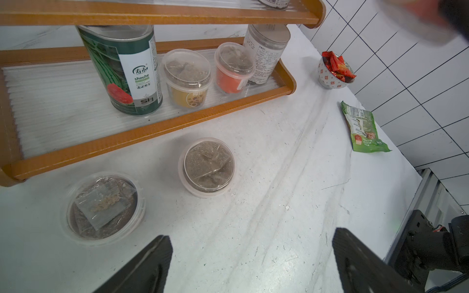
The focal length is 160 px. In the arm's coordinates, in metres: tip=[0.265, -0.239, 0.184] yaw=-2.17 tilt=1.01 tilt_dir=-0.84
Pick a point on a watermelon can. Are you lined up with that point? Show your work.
Watermelon can: pixel (121, 48)
Going straight down, the gripper lands at: (199, 241)
Gap right in the picture ≈ -0.118 m
Gap up in the picture ≈ 0.167 m
Picture right, in the arm's axes = (cos(yaw), sin(yaw)) = (cos(-2.17), sin(-2.17)) = (-0.564, -0.826)
Picture up, in the arm's axes = (-sin(yaw), cos(yaw)) = (0.826, -0.564)
Move = gap right × picture right + gap up × picture up = -0.118 × (-0.564, -0.826) + 0.167 × (0.826, -0.564) = (0.204, 0.003) m
Goal = tip + move = (0.265, -0.239) + (0.204, 0.003) = (0.469, -0.236) m
Distance to move = √(0.204² + 0.003²) = 0.204 m
Lined up (within 0.02 m)? 0.204 ≥ 0.02, so no
